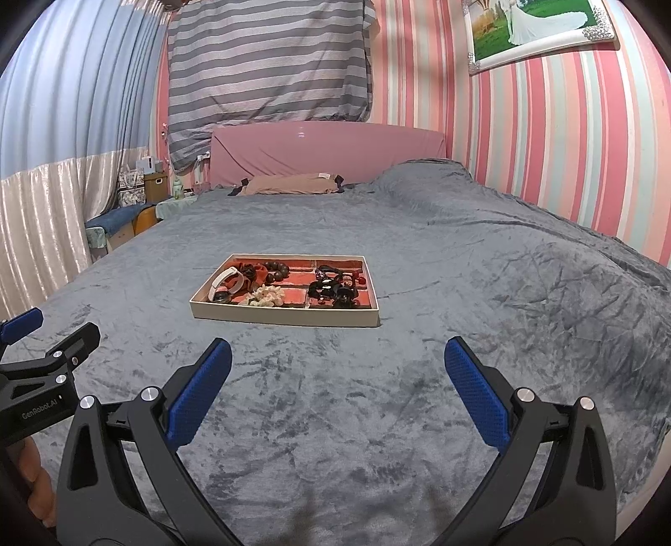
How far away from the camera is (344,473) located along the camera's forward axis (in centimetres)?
19.7

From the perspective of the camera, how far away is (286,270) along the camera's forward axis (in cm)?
58.1

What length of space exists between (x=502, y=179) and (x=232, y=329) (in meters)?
1.65

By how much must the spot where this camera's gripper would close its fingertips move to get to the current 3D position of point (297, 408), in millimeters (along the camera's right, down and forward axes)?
(-47, 131, 145)

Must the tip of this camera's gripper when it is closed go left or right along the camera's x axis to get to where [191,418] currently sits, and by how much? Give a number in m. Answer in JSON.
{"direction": "left", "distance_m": 0.051}

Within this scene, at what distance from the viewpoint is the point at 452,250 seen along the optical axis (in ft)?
2.29

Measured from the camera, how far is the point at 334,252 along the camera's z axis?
0.73 meters

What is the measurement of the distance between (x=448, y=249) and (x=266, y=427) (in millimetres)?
662

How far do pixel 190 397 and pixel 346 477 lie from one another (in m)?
0.21

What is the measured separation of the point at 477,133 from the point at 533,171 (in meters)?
0.64

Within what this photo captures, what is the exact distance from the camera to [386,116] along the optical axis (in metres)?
1.93

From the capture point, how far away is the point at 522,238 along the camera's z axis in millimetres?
568

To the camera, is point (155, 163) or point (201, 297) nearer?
point (201, 297)

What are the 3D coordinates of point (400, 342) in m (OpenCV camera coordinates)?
(0.102, 0.117, 0.387)

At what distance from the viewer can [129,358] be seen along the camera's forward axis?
0.30 metres

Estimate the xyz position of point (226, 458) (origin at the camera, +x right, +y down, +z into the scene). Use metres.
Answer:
(-0.114, 0.199, 0.198)

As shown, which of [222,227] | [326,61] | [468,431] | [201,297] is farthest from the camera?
[326,61]

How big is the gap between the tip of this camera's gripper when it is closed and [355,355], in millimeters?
252

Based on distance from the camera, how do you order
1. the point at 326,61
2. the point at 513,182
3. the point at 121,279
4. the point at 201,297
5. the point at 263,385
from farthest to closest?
the point at 326,61
the point at 513,182
the point at 121,279
the point at 201,297
the point at 263,385

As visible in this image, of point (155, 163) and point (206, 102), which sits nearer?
point (206, 102)

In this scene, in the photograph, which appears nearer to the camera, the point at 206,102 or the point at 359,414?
the point at 359,414

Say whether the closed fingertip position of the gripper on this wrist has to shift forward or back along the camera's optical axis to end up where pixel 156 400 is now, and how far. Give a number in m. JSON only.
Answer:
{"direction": "back", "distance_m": 0.070}

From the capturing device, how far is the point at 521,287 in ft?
1.49

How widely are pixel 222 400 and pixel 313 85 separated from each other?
217.5cm

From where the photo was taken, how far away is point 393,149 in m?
1.93

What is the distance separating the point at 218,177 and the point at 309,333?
77.63 inches

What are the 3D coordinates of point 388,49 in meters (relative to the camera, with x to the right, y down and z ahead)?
(0.470, -1.916, 1.648)
